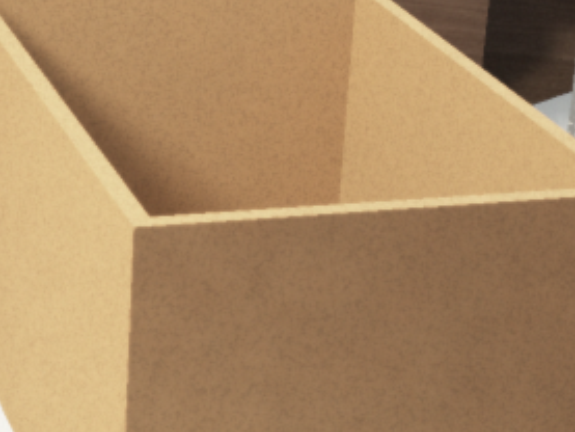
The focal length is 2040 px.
How far back from the lens is pixel (5, 123)? 1154 mm
Checking: how far is pixel (270, 358) from my camera right now? 962 mm
Find the distance between pixel (270, 358) and pixel (270, 158). 395 mm
Determine whether pixel (380, 379) is positioned farther from the camera than pixel (279, 138). (Y/N) N
How far into the scene is pixel (270, 158), counting from the camera? 1342 mm
What is the direct line distance between pixel (380, 379) and pixel (279, 138)? 378 mm
